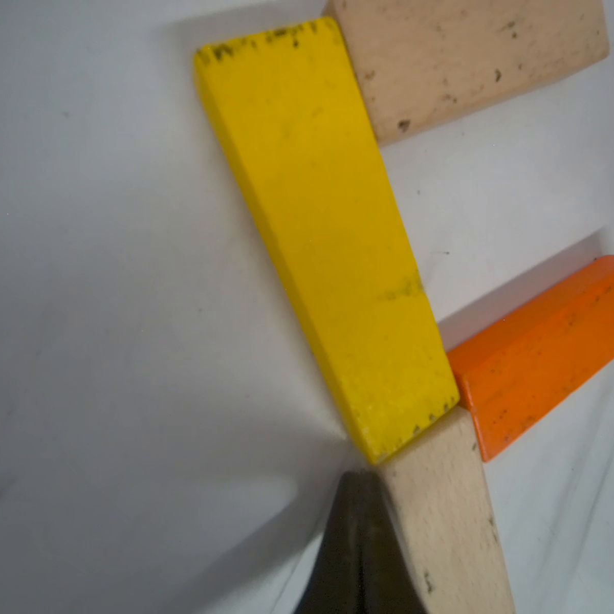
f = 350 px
Question: How far is the beige block located at column 472, row 59 laterally from where the fingertips are? In centimeters, please. Roughly is fine. Format: JSON Positive means right.
Answer: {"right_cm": 3}

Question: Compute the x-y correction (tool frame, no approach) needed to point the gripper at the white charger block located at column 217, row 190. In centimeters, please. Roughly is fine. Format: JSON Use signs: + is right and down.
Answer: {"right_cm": null, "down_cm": null}

Question: How far does the orange block located at column 553, row 350 sit from the gripper fingertips? In centimeters, please. Roughly is fine. Format: JSON
Answer: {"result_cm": 7}

Question: The yellow block located at column 324, row 240 — depth? In centimeters, please. Roughly is fine. Format: JSON
Answer: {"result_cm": 7}

